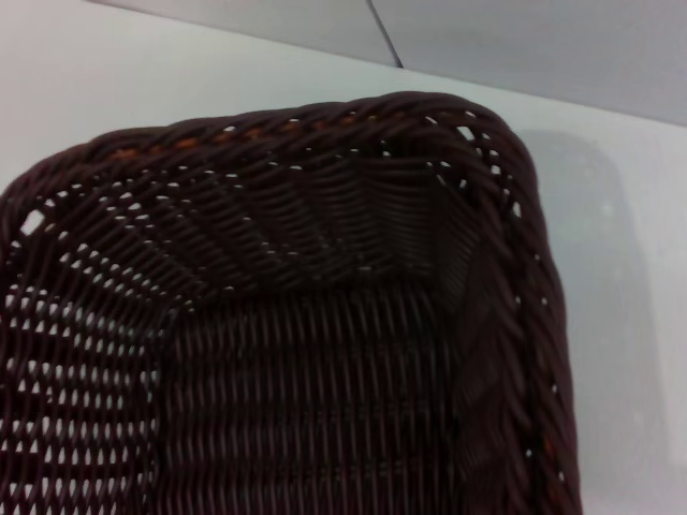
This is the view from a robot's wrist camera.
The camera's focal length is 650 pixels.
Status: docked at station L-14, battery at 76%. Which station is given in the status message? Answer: The station given is L-14.
How far apart, point to point, are the basket at (323,323) and the spot at pixel (125,96)? Answer: 8 in.
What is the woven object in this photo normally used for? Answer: Holding or carrying things
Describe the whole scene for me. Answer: A dark brown woven basket, seen from above and cut off by the photo's edges, sits on a pale surface. Its inside looks empty, and light shows through gaps in the weave. Behind it is a pale grey area with a thin dark line running down it.
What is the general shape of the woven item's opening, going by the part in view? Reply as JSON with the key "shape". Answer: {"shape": "rectangular with rounded corners"}
Am I right that the basket at (323,323) is closer to the camera than the spot at pixel (595,390), or not? Yes or no? Answer: No.
